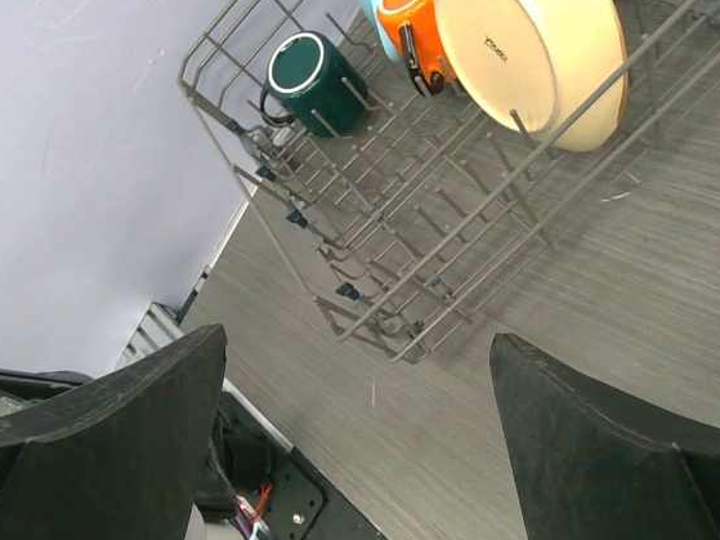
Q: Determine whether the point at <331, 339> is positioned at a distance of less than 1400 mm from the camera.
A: yes
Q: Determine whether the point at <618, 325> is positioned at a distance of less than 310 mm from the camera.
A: no
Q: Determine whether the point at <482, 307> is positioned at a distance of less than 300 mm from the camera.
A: no
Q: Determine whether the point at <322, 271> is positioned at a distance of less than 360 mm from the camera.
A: no
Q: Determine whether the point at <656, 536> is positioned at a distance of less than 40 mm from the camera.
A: no
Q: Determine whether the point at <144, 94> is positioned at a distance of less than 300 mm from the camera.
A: no
